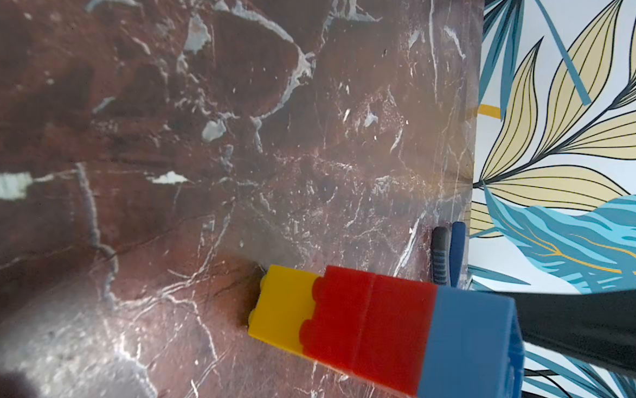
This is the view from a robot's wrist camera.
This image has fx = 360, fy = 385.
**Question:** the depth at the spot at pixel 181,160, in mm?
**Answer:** approx. 126 millimeters

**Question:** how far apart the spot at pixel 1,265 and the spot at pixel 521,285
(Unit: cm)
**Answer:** approx. 80.5 centimeters

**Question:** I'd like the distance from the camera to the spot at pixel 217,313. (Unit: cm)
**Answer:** approx. 14.6 centimeters

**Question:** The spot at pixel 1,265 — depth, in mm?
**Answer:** approx. 77 millimeters

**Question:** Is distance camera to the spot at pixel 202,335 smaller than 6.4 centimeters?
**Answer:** no

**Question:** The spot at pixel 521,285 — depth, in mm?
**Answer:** approx. 739 millimeters

